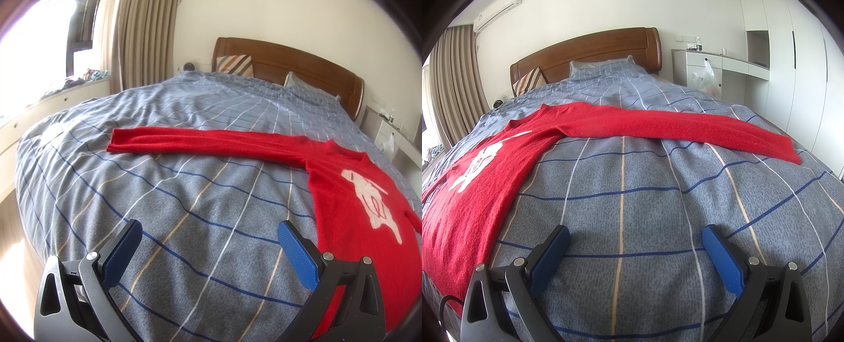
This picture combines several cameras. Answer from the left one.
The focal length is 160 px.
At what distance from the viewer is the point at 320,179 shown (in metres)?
0.206

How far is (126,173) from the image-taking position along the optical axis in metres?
0.182

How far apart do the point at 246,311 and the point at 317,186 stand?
0.188 meters

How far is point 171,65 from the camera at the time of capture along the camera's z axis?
1933mm

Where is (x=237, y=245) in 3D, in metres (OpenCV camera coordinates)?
(0.025, 0.062, 0.130)

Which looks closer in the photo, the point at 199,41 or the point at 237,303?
the point at 237,303

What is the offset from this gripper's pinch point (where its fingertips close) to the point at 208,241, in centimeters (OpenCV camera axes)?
(0.0, 2.3, 0.1)

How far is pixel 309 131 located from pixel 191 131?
38.3 centimetres

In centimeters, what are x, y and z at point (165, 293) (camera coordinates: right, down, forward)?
(-3.2, 8.9, 9.4)

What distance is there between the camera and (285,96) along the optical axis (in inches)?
39.43

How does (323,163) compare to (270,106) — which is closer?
(323,163)

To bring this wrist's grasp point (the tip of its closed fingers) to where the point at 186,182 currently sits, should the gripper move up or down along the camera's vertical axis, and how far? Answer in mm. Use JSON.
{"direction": "up", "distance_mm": 26}

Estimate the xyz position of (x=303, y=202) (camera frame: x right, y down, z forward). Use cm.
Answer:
(11.6, 3.5, 17.4)

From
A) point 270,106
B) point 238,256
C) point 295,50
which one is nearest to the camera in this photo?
point 238,256

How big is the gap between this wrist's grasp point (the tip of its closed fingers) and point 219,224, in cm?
2.2

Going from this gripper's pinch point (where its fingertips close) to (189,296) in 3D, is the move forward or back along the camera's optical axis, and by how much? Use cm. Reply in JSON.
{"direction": "back", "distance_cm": 3.5}

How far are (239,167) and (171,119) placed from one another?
0.214 m

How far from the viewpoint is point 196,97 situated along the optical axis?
51.8 centimetres

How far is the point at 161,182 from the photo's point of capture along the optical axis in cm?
18.2

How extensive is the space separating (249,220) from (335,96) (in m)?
1.887

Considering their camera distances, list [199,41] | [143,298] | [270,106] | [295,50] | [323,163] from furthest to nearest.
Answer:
1. [199,41]
2. [295,50]
3. [270,106]
4. [323,163]
5. [143,298]

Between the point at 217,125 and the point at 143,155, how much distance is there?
179mm

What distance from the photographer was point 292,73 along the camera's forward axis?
1205 mm

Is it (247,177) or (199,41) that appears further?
(199,41)

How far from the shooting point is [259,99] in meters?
0.743

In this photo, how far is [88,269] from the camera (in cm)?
5.0

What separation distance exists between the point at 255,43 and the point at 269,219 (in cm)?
193.3
